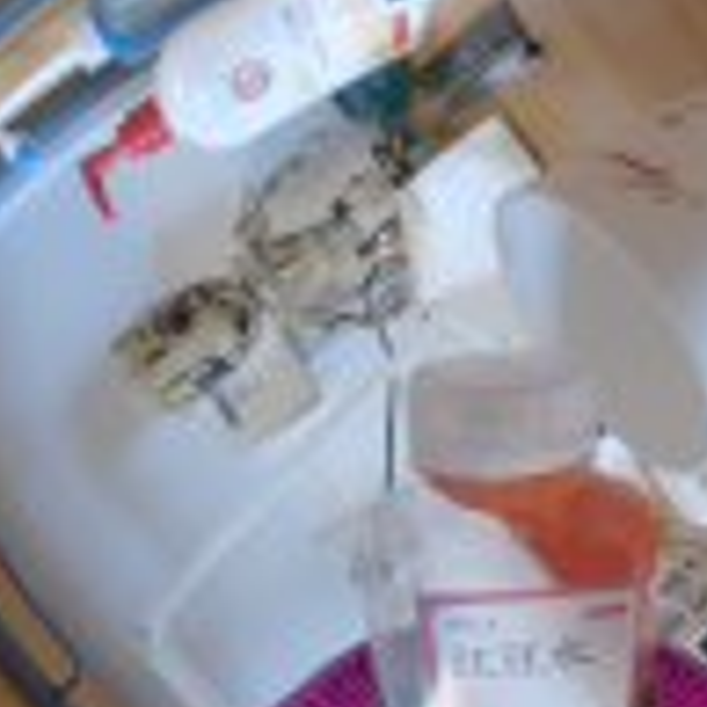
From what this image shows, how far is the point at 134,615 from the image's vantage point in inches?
20.60

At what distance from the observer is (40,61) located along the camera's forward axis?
15.72 inches

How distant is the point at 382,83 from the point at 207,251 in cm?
20.8

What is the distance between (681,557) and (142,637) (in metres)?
0.420

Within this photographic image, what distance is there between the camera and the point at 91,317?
20.09 inches

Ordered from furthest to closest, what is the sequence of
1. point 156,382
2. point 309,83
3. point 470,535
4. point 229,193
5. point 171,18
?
point 229,193, point 171,18, point 156,382, point 309,83, point 470,535

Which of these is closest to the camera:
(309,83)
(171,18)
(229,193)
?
(309,83)

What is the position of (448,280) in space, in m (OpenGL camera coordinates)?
(0.046, 0.037, -0.316)

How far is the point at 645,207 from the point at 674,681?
0.095 m

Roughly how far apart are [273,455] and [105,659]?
270 millimetres

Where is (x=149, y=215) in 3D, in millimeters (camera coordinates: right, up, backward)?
(-176, 114, -508)

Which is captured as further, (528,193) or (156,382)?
(156,382)

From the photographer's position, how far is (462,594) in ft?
0.328

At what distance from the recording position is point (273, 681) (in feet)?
1.740

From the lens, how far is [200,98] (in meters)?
0.278

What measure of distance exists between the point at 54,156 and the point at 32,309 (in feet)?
0.427

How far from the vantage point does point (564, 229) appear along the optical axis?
12.1cm

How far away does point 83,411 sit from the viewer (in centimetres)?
51.4

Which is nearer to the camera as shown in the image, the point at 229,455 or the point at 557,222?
the point at 557,222

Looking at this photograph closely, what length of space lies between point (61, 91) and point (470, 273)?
38.8 centimetres

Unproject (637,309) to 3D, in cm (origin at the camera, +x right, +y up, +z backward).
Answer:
(6.0, 1.0, -12.6)

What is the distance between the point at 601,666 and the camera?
0.096 meters

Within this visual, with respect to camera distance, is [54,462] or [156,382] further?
[54,462]
